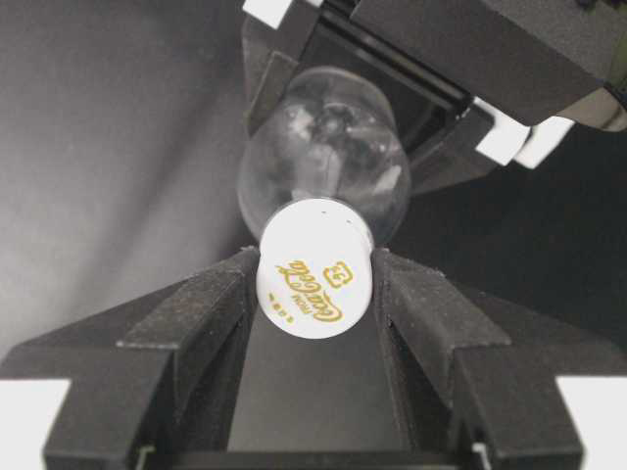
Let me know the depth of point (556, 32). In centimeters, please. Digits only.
15
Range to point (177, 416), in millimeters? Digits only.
101
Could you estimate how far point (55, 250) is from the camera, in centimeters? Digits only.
38
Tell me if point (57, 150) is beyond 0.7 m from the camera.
no
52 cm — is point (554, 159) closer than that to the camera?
yes
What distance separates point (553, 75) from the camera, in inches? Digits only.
6
